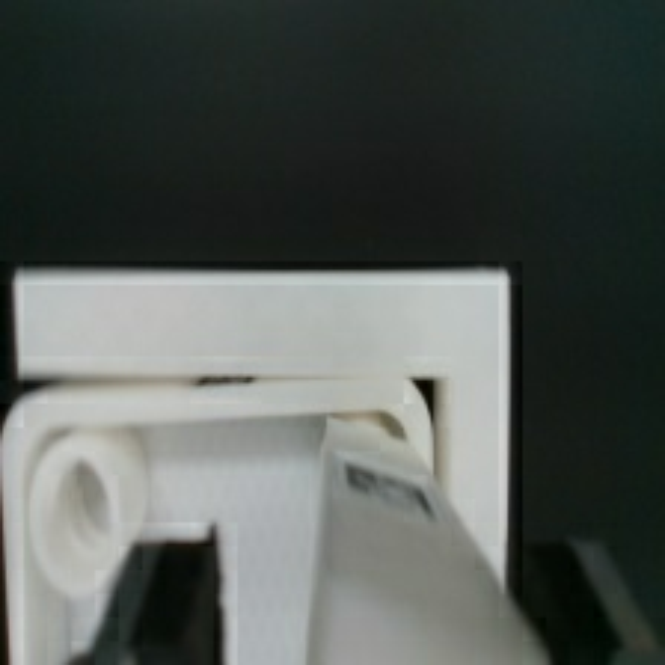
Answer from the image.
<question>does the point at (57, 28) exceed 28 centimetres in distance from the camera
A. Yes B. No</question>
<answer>B. No</answer>
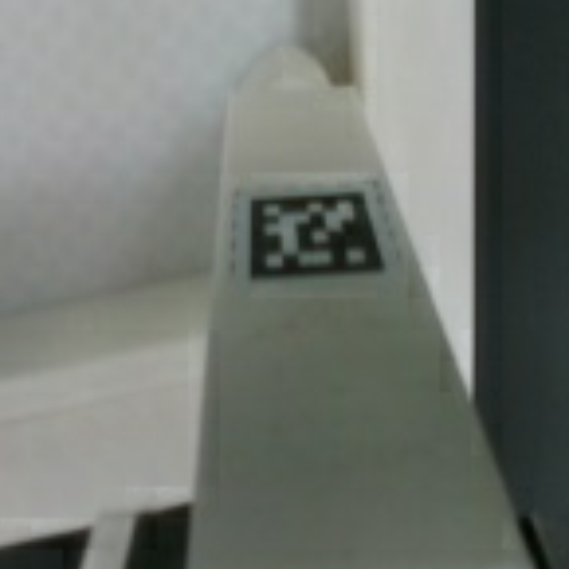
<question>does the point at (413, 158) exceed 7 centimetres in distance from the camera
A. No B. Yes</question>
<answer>B. Yes</answer>
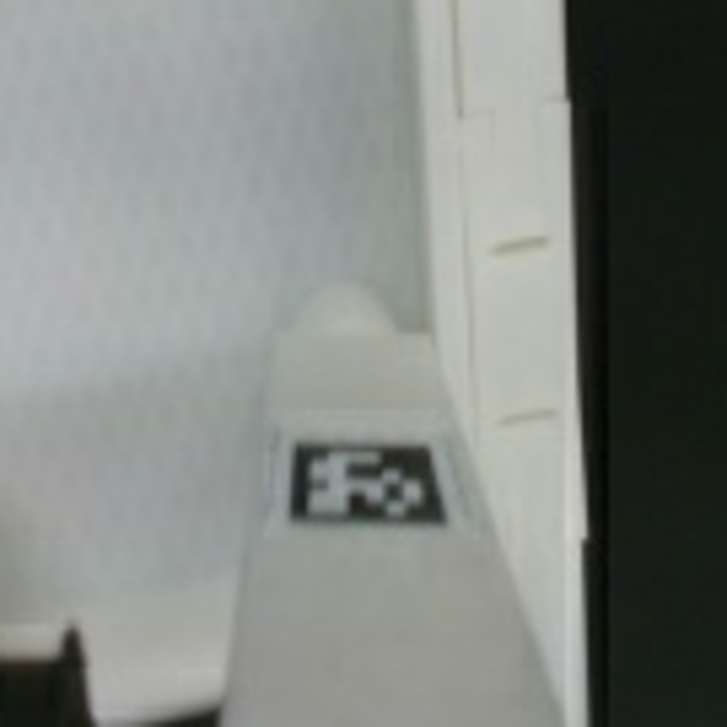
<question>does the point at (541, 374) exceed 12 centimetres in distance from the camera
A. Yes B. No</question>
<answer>A. Yes</answer>
